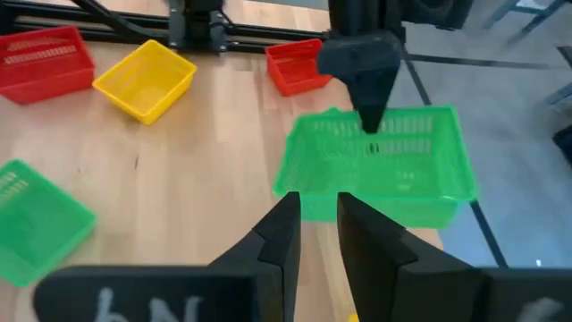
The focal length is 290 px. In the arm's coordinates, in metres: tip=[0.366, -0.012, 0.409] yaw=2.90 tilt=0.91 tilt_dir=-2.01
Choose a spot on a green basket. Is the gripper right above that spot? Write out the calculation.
Green basket: pixel (402, 166)
Spot straight below the gripper: (227, 297)
Offset right in the picture ≈ 0.148 m
Offset up in the picture ≈ 0.106 m
Picture right, in the arm's axes = (cos(yaw), sin(yaw)) = (cos(2.90), sin(2.90)) = (-0.971, 0.239)
Picture up, in the arm's axes = (-sin(yaw), cos(yaw)) = (-0.239, -0.971)
Move = offset right × picture right + offset up × picture up = 0.148 × (-0.971, 0.239) + 0.106 × (-0.239, -0.971) = (-0.169, -0.068) m
Target = tip + move = (0.366, -0.012) + (-0.169, -0.068) = (0.197, -0.080) m
Distance to move = √((-0.169)² + (-0.068)²) = 0.182 m
Lined up (within 0.02 m)? 0.182 ≥ 0.02, so no
